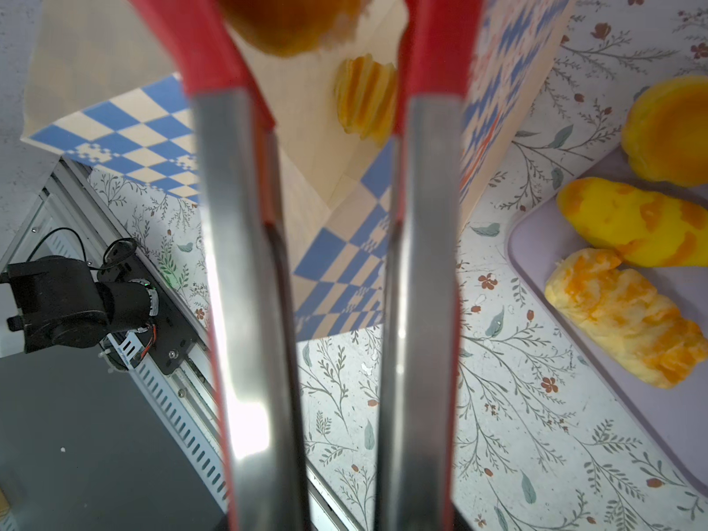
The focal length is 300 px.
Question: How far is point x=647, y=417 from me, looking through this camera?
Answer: ~27.1 cm

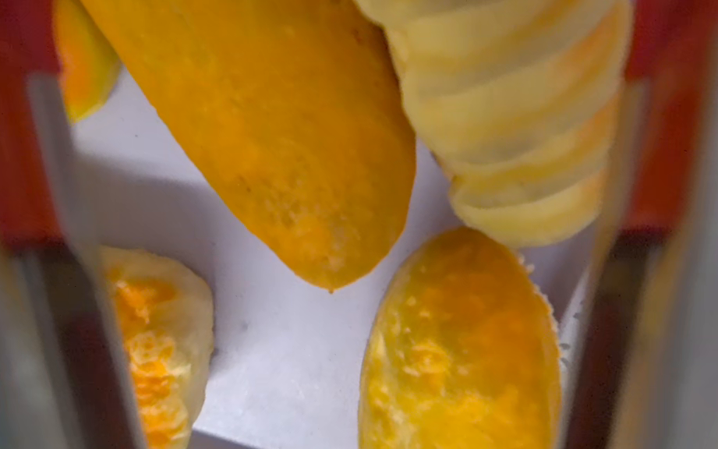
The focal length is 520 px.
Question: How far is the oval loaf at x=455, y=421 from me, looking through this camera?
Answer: ~12.9 cm

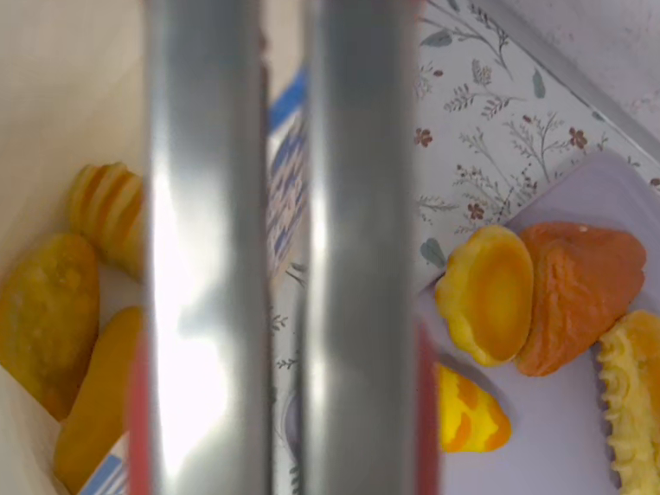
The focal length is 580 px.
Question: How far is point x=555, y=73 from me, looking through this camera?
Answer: ~57.9 cm

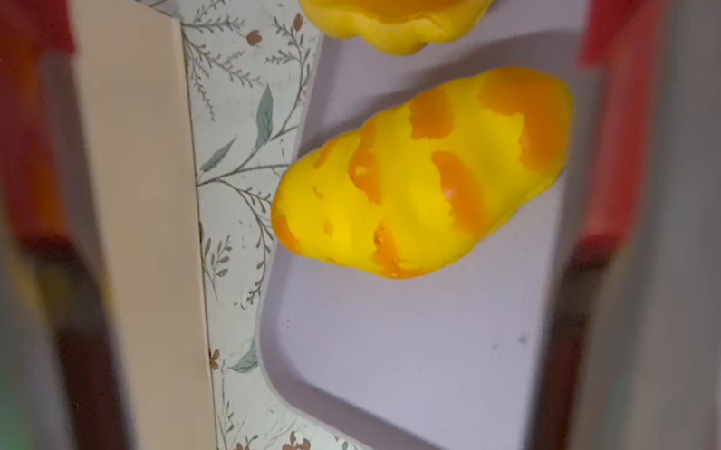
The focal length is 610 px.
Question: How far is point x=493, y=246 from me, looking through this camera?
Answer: ~23.3 cm

